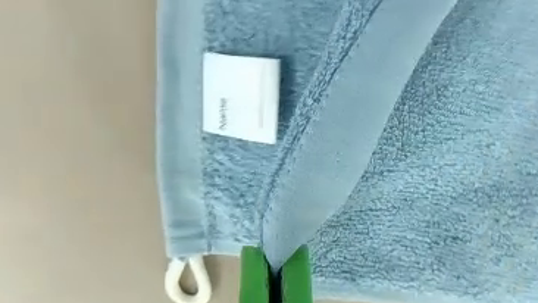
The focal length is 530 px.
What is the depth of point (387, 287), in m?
0.216
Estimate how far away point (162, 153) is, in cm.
21.2
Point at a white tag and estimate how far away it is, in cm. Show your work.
Pixel: (240, 84)
Edges: (241, 56), (241, 138)
Size in the image = 138 - 56 = 82 px
Physical size ≈ 3.2 cm
Depth = focal length * physical size / size in the image = 530 * 3.2 / 82 = 20.7 cm
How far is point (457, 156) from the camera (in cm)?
19.1
